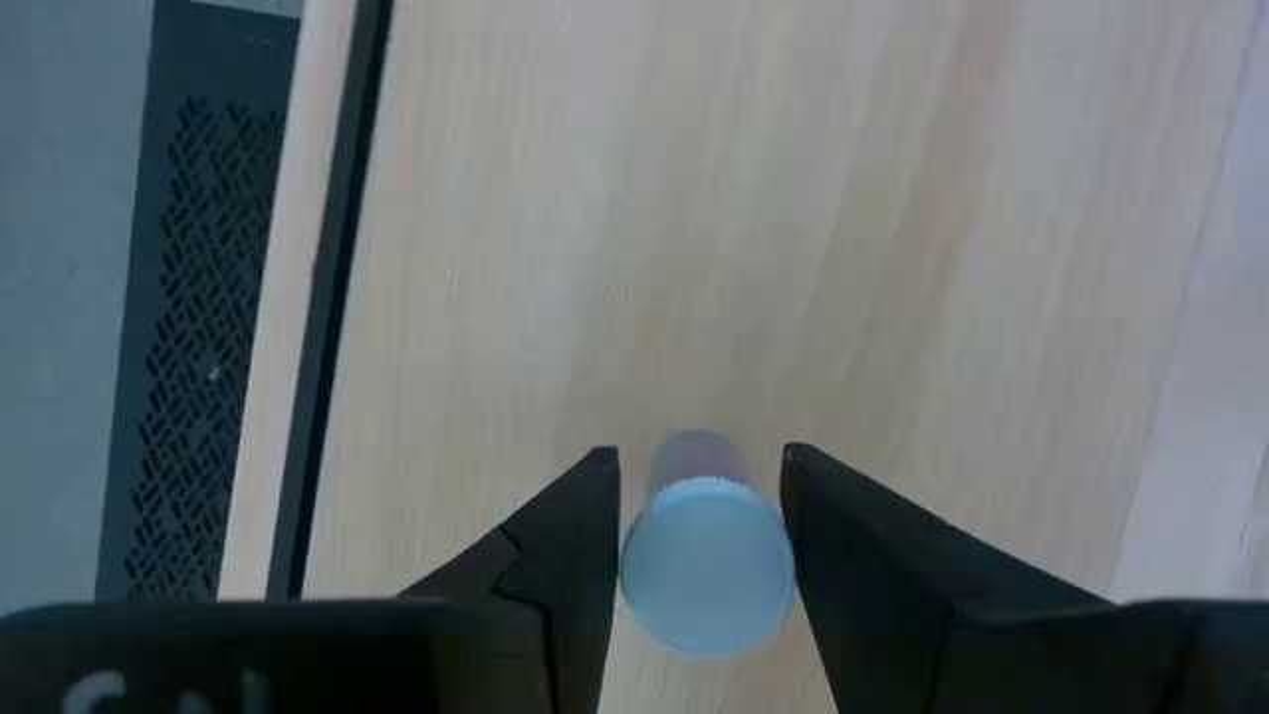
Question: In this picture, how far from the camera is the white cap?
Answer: 9.2 cm

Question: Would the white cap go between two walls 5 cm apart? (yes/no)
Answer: Yes

